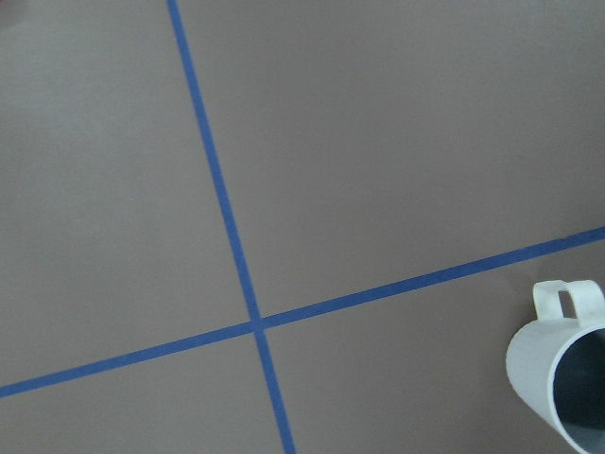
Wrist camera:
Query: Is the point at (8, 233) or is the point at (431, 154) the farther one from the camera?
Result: the point at (8, 233)
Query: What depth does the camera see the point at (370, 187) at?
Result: 39.4 centimetres
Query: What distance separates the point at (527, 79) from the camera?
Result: 38.0 centimetres
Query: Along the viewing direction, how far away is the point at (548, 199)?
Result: 36.8 centimetres
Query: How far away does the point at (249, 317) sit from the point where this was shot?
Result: 40.0 centimetres
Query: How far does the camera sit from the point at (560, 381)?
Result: 34.7 centimetres
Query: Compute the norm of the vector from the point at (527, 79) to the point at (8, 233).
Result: 51.9 centimetres
